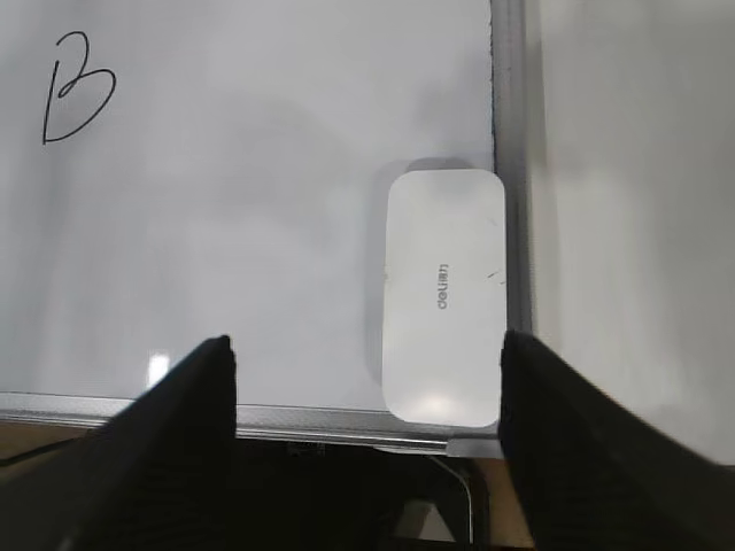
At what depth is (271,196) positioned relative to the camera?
35.5 centimetres

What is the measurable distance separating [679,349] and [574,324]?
52 mm

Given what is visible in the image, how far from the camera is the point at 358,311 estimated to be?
328mm

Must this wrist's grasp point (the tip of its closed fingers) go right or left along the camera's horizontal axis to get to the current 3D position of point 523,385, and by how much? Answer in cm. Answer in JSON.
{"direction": "right", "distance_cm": 2.9}

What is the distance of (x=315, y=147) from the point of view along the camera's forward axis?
14.01 inches

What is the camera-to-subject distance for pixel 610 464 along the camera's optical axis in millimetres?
73

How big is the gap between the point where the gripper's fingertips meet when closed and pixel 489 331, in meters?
0.167

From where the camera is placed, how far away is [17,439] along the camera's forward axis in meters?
0.406

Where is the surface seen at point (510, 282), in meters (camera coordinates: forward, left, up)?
(0.312, -0.077, -0.016)

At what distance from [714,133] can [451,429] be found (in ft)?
0.708

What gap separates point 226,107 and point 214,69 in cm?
3.0

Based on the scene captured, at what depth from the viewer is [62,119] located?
404mm

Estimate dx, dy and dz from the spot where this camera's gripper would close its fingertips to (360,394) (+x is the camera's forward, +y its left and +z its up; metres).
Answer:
(0.197, 0.005, -0.053)

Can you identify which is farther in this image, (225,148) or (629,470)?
(225,148)

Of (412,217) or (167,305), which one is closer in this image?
(412,217)

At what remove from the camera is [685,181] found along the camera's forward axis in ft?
1.017

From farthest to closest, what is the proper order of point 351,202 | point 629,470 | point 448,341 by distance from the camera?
point 351,202
point 448,341
point 629,470

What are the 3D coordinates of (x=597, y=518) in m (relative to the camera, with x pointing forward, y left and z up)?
(0.074, -0.030, -0.035)

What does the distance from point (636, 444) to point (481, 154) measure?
0.883 feet

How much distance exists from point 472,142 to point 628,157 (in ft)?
0.285

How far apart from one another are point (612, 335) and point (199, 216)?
10.10 inches

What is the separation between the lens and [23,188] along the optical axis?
39.9 cm

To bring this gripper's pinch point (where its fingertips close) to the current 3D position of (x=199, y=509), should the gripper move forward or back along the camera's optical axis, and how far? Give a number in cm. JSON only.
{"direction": "back", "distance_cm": 2.2}

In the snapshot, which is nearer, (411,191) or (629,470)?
(629,470)

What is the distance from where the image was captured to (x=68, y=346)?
0.365 meters

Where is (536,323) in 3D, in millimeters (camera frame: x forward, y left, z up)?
(313, -92, -38)

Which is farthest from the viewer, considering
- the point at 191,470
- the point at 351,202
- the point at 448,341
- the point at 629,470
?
the point at 351,202
